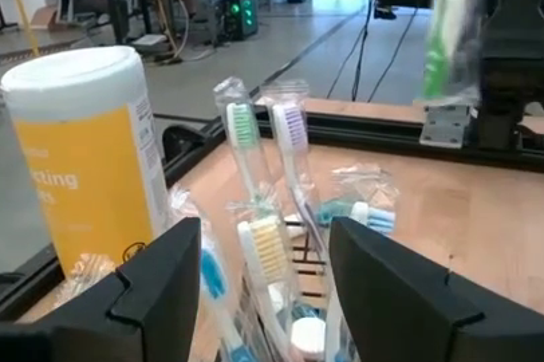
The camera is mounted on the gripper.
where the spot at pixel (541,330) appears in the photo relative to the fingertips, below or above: below
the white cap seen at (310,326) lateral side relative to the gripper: right
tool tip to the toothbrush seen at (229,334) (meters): 0.086
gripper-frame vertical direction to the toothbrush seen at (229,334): down
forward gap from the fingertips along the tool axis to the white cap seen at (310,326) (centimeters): 8.3
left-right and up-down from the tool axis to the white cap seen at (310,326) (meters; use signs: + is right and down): [0.034, 0.103]
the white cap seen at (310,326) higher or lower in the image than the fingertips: lower
